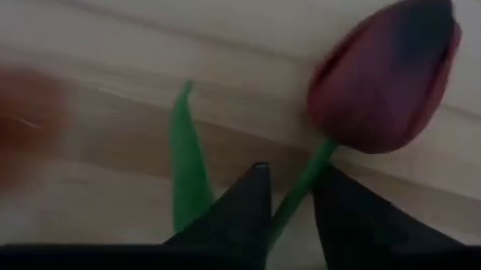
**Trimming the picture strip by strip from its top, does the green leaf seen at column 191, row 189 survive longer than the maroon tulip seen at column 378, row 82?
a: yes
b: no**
a

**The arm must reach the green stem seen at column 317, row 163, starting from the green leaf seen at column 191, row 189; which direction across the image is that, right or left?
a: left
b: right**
b

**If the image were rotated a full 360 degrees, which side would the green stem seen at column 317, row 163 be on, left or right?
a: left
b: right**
b

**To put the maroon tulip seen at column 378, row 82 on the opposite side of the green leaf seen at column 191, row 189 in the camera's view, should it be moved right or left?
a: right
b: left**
b

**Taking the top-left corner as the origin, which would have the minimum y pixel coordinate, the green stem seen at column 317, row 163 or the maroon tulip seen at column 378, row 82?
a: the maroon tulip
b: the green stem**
a

